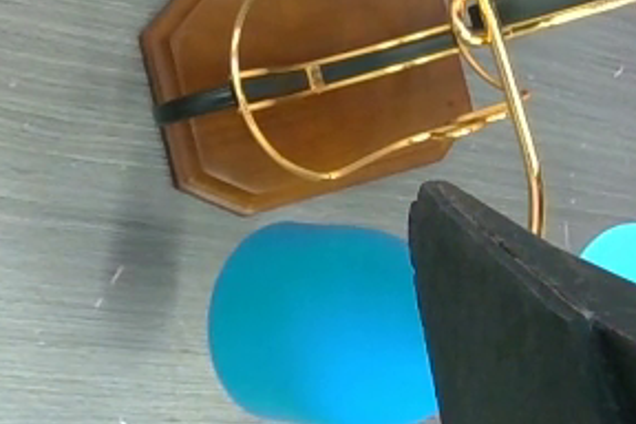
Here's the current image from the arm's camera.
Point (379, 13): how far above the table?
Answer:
0.020 m.
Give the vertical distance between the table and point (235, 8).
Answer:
0.015 m.
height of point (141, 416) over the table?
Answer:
0.000 m.
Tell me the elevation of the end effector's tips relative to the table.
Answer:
0.316 m.
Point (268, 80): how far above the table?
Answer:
0.037 m.
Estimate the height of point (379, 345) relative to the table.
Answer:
0.195 m.
